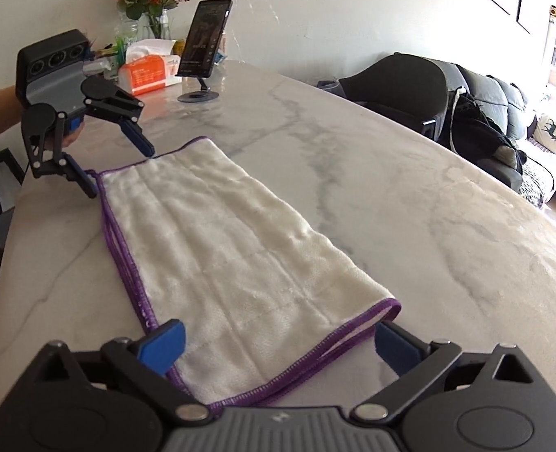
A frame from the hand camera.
Estimate depth: the spot at pixel (x=166, y=168).
A. 0.581 metres
B. 0.310 metres
B.
What's the depth of the spot at pixel (x=226, y=93) in this frame?
A. 0.573 metres
B. 0.948 metres
A.
Is the spot at pixel (x=71, y=262) nearer to the point the photo was taken from than the spot at pixel (x=487, y=450)?
A. No
B. Yes
A.
Relative to the spot at pixel (x=197, y=341), how far back does the spot at pixel (x=330, y=56) sit?
A. 0.459 metres
B. 0.988 metres
B.
how far apart the spot at pixel (x=487, y=450) and the spot at pixel (x=166, y=168)
A. 0.334 metres
B. 0.196 metres
C. 0.569 metres
A.
